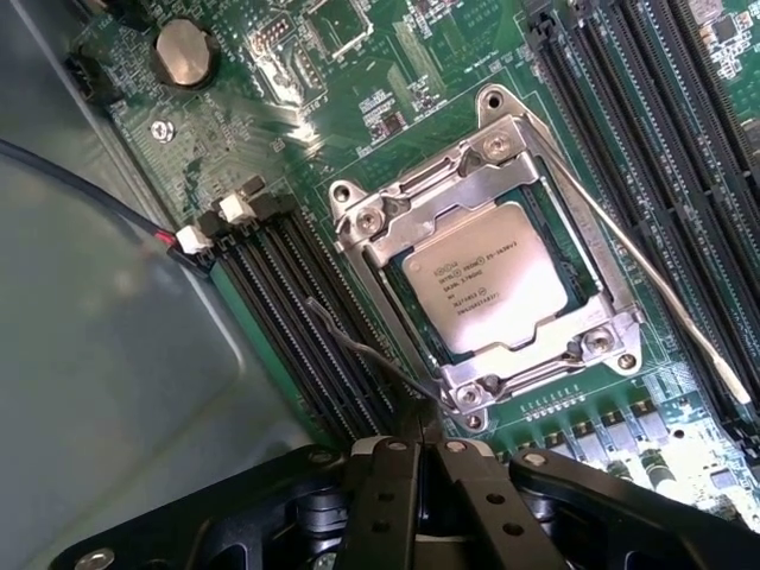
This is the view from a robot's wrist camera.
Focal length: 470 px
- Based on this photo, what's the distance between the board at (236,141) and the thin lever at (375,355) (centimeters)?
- 9.1 centimeters
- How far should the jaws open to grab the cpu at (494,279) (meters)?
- 0.044 meters
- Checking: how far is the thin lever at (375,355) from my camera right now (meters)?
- 0.173 meters
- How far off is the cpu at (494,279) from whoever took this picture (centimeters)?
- 15.0 centimeters
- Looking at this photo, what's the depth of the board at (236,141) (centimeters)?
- 16.5 centimeters
